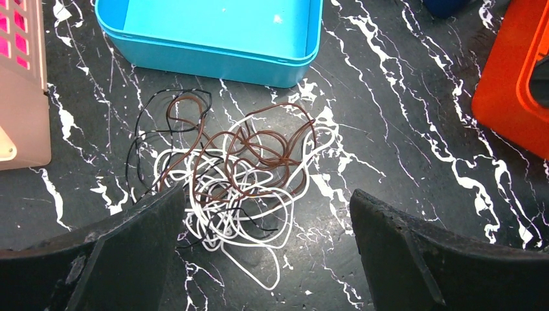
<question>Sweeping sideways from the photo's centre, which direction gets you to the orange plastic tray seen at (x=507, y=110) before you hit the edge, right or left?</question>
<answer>right</answer>
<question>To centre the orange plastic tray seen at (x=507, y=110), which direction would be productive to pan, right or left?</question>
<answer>right</answer>
